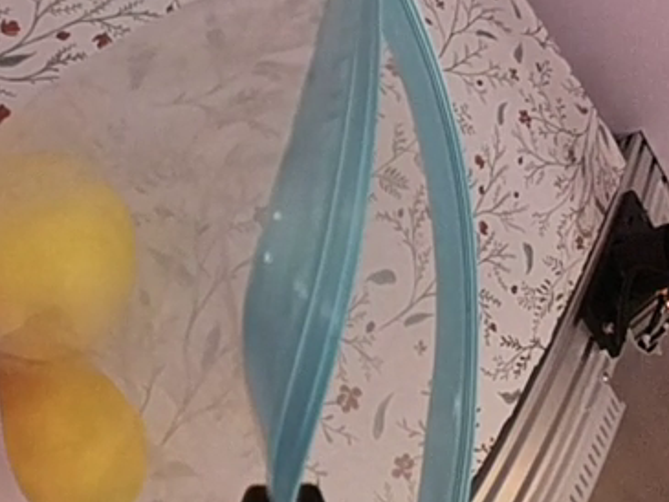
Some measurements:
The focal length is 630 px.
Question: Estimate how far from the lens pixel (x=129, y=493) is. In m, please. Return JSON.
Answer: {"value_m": 0.22}

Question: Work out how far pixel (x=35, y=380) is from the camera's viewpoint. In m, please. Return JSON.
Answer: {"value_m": 0.22}

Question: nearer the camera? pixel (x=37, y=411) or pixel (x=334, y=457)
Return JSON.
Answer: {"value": "pixel (x=37, y=411)"}

